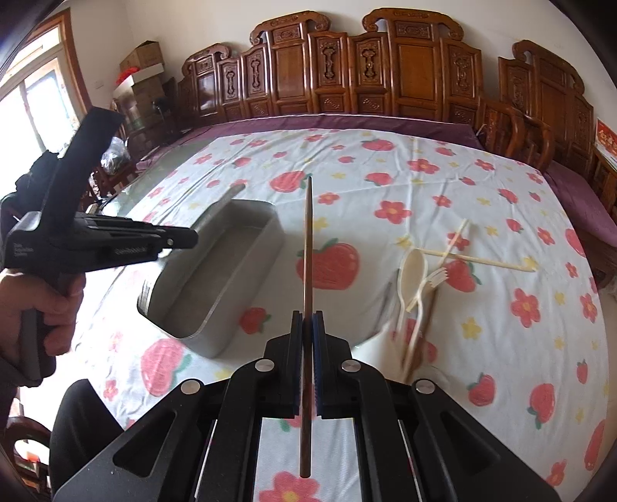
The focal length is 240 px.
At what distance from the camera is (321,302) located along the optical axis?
0.866 feet

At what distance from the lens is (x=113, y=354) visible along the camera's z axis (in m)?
0.247

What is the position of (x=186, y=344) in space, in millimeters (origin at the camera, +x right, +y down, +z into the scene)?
(-119, 83, 204)

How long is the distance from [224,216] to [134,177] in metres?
1.708

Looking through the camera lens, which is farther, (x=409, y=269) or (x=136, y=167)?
(x=136, y=167)

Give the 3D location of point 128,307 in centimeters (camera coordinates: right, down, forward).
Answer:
(-29.1, 7.7, 30.1)

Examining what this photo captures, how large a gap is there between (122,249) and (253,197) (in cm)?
33.3

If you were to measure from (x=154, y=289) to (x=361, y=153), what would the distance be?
483 mm

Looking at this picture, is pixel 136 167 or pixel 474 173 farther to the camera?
pixel 136 167

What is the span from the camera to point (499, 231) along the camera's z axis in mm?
283

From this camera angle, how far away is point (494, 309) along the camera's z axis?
0.212 m

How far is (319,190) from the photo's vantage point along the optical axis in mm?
409

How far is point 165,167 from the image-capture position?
2.318 feet

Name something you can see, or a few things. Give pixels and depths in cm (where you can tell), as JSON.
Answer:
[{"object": "plastic fork", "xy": [434, 280], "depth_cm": 24.0}, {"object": "cream spoon", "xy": [412, 267], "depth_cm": 24.9}, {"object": "brown chopstick", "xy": [307, 239]}, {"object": "fork handle", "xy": [227, 197]}, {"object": "tray", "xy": [231, 278], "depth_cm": 23.5}]

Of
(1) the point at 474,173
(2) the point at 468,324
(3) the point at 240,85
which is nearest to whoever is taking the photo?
(2) the point at 468,324

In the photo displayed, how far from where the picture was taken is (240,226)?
1.217 ft

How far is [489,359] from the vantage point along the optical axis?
0.179m

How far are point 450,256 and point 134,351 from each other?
0.450m
